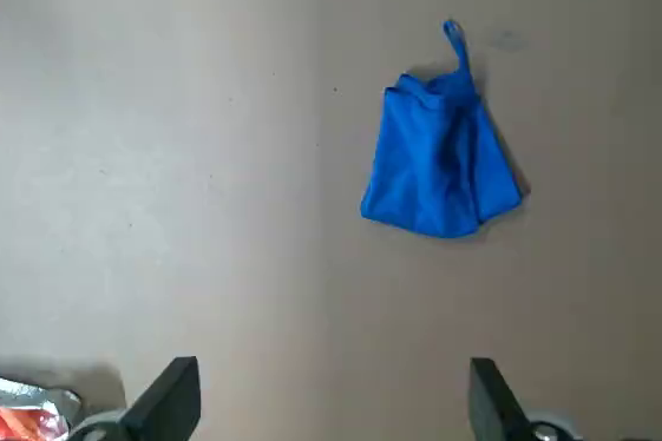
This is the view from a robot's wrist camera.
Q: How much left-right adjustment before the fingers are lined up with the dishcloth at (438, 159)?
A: Right: 78 mm.
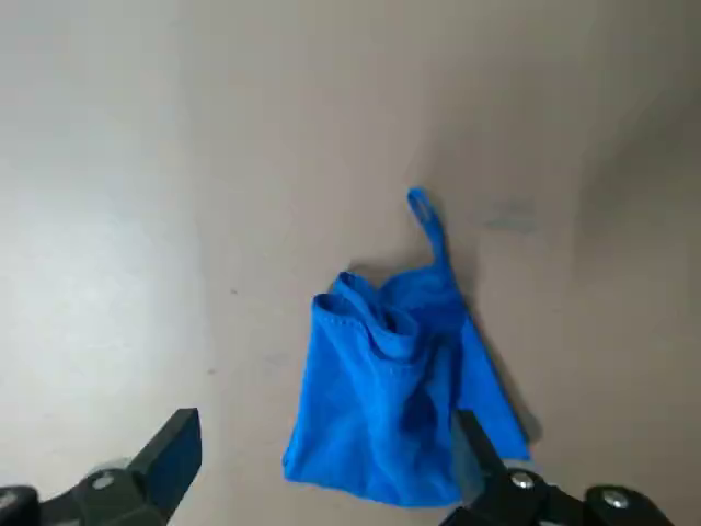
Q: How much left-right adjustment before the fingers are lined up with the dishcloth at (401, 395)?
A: Right: 38 mm.
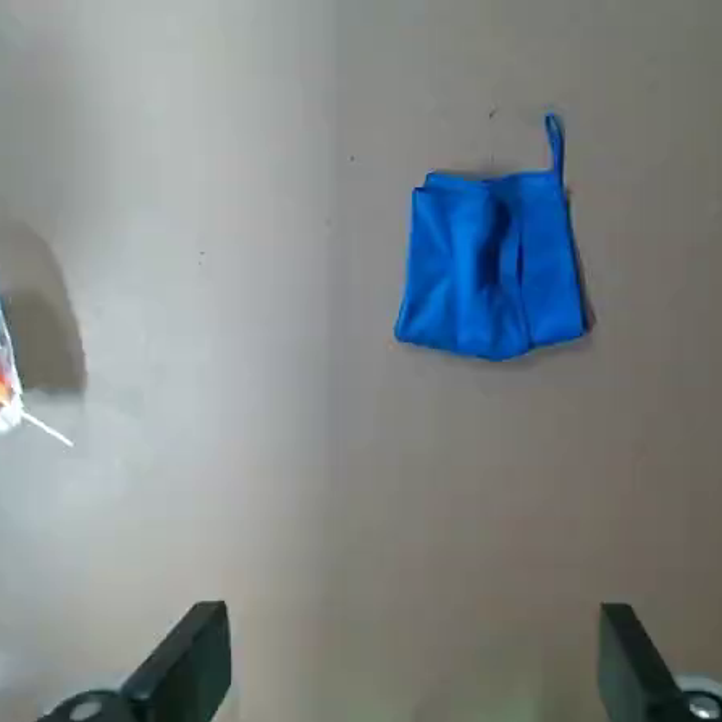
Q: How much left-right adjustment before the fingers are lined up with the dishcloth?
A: Right: 40 mm.
